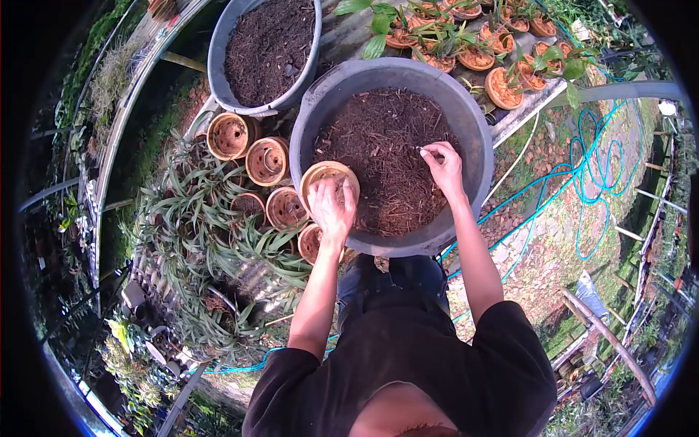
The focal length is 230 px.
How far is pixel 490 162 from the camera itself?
516 millimetres

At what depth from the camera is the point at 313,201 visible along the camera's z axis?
468mm

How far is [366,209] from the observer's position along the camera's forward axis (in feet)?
2.017

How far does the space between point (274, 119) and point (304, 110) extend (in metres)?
0.277

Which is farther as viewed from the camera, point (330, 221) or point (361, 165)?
point (361, 165)

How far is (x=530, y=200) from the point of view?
126.5cm

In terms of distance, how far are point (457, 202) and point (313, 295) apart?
1.168ft

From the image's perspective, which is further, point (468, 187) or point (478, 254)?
point (468, 187)

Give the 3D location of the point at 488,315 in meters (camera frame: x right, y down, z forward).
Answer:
(0.215, 0.157, 0.316)

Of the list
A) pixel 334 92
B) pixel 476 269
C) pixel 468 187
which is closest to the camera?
pixel 476 269

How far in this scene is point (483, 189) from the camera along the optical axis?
0.533m

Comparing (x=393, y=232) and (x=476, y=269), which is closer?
(x=476, y=269)

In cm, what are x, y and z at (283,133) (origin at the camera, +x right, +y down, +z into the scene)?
(-28.7, -32.9, 73.5)

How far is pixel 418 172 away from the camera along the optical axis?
0.564 m

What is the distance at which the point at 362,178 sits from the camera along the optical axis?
57.8 cm

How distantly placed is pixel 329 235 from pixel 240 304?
30.11 inches

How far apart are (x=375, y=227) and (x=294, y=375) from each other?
1.513 ft

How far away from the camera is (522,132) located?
1.151 m

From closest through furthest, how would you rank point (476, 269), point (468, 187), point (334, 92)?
point (476, 269) < point (334, 92) < point (468, 187)

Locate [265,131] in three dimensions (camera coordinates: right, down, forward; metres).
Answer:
(-0.360, -0.342, 0.728)

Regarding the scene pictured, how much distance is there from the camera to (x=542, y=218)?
4.214ft

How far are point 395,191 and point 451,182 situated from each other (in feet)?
0.582

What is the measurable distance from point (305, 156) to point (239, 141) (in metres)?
0.263
